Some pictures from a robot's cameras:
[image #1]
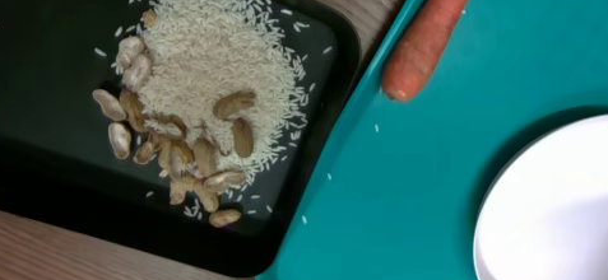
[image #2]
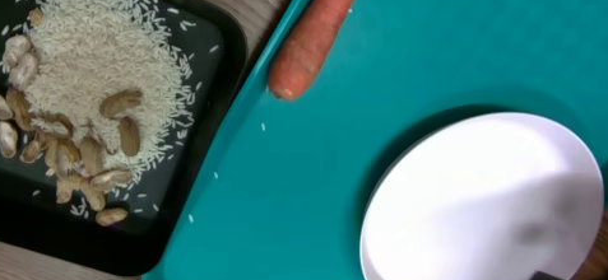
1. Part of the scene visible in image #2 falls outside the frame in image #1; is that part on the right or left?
right
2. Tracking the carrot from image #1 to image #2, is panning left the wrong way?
no
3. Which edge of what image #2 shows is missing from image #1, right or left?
right
